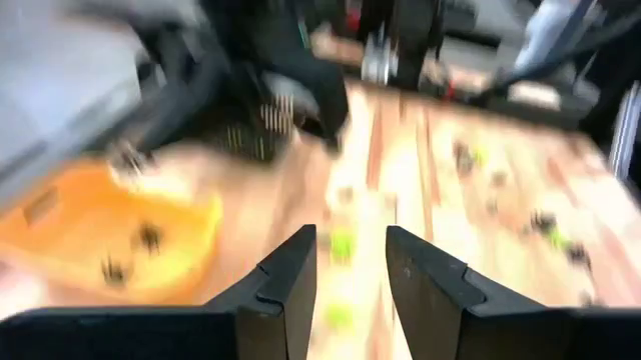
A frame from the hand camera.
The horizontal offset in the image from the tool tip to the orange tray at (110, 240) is 21 cm to the left.
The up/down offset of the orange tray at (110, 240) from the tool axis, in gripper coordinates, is 10 cm down.
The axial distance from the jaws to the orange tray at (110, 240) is 17 cm.
